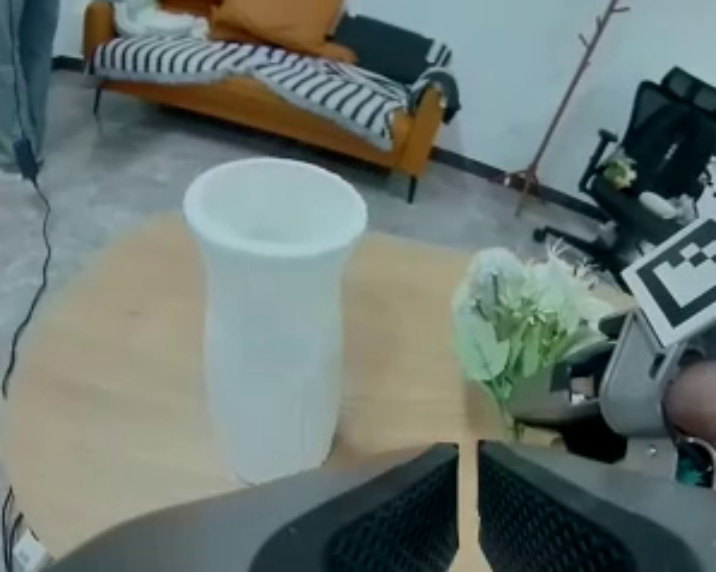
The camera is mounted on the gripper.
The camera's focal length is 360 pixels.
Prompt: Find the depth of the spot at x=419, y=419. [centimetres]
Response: The depth is 35.8 cm.

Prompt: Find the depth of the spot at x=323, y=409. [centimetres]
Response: The depth is 23.7 cm.

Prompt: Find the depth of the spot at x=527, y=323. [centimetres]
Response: The depth is 25.3 cm.

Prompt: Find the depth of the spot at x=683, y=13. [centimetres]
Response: The depth is 109.7 cm.

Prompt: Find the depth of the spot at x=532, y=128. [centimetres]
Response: The depth is 178.0 cm.

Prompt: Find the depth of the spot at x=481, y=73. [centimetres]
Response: The depth is 167.4 cm.

